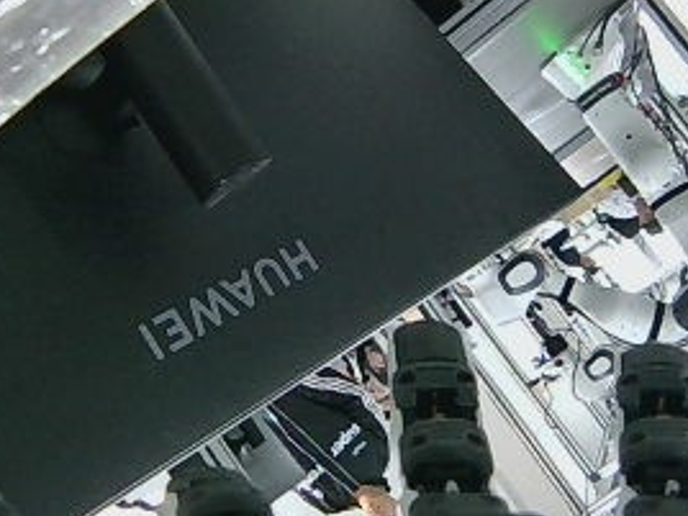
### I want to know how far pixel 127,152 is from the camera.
roughly 23.0 inches

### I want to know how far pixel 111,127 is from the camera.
roughly 23.1 inches

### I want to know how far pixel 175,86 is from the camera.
roughly 20.6 inches

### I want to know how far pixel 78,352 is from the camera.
roughly 20.6 inches

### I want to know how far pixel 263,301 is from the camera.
roughly 22.6 inches

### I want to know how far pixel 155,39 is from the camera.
roughly 20.8 inches

